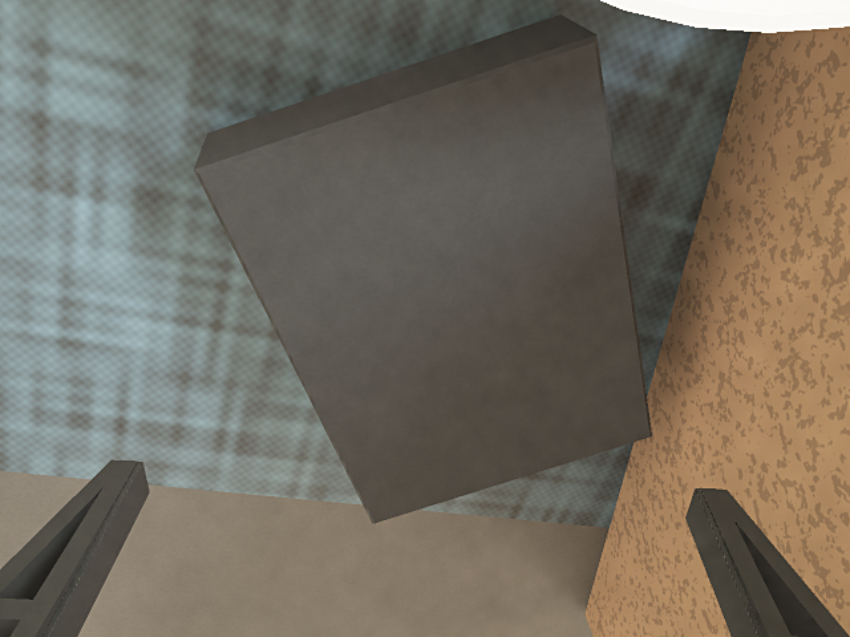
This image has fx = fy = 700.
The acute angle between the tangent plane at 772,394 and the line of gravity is 0 degrees.
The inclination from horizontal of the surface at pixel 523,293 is 0 degrees.
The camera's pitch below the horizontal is 57 degrees.
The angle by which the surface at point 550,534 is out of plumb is 90 degrees.
